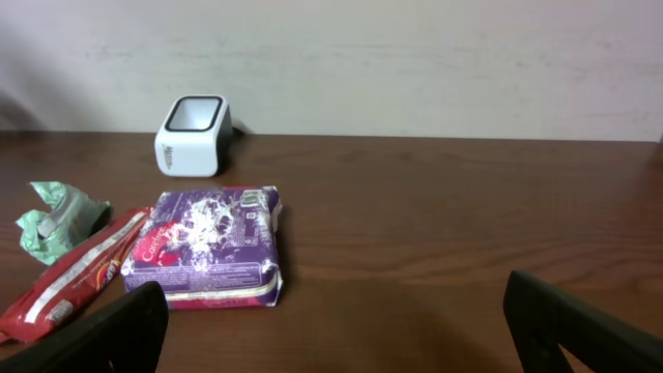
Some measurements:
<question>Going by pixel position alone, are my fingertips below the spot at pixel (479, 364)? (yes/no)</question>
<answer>no</answer>
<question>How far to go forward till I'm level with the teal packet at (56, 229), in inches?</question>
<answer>7.9 in</answer>
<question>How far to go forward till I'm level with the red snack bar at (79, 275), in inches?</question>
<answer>6.3 in</answer>
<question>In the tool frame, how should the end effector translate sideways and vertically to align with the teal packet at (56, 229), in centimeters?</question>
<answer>left by 26.3 cm, then down by 10.1 cm</answer>
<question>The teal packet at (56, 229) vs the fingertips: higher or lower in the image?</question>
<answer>higher</answer>
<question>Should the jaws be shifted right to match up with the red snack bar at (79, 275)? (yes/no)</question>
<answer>no</answer>
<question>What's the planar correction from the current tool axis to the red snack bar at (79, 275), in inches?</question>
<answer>left by 8.7 in, then down by 4.9 in</answer>
